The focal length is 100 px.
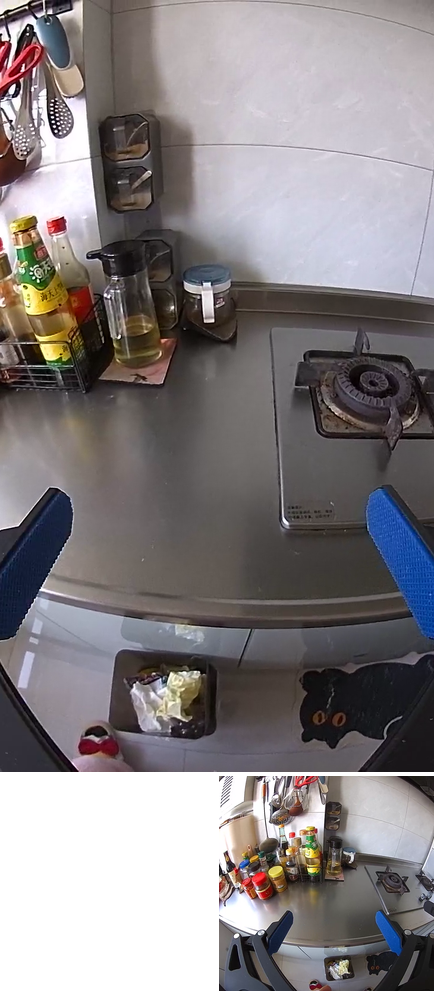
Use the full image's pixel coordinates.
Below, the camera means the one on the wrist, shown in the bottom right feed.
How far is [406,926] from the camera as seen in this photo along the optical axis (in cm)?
30.6

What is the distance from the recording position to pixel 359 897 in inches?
17.30

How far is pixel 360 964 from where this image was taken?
0.763 meters

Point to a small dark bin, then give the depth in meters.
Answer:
[339,967], 0.541 meters

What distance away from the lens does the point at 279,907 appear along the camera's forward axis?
1.276 ft

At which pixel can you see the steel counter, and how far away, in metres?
(335, 901), 0.421 metres

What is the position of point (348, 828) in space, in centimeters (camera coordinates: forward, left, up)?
(58.4, -13.5, 35.9)

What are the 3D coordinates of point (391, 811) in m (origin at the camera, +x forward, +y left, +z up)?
(0.462, -0.432, 0.497)

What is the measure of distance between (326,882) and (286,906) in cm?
23.0

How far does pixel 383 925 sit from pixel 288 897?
41.7cm

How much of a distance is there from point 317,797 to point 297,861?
338 mm

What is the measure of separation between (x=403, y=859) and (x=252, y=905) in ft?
3.692

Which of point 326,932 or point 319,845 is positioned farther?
point 319,845

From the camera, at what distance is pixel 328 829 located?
524mm

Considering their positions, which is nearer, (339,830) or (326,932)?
(326,932)

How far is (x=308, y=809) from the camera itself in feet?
1.328

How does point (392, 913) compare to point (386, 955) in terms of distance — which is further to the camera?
point (386, 955)

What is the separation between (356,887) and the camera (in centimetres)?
49.2

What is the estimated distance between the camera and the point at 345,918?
0.360m
